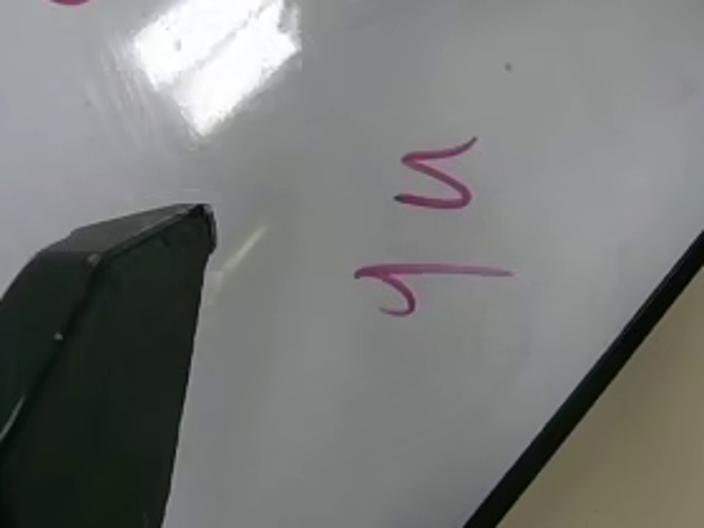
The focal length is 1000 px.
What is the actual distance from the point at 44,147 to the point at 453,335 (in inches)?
2.91

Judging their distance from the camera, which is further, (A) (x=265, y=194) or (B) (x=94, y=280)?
(A) (x=265, y=194)

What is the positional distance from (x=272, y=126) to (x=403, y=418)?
5.4cm

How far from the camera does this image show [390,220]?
173mm

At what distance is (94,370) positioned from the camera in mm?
75

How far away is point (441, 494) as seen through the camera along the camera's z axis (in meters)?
0.170

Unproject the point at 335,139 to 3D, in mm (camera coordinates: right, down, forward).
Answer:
(-3, -22, 172)

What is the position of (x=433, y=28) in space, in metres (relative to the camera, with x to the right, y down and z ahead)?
(0.015, -0.043, 0.179)

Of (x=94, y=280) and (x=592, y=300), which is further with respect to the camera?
(x=592, y=300)

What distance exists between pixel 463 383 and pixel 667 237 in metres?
0.050

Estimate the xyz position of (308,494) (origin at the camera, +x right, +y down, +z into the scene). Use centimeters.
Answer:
(-0.7, 3.6, 16.5)

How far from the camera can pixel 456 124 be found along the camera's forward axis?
17.8cm

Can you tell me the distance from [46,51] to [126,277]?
0.094 meters

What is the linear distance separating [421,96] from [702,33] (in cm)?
6.4

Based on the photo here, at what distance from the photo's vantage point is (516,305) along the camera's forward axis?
0.582 feet

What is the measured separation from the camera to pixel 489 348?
175 mm

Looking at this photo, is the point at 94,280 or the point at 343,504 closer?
the point at 94,280

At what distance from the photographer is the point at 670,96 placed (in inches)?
7.51

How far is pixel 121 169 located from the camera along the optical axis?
6.40 inches

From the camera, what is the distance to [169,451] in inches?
3.74
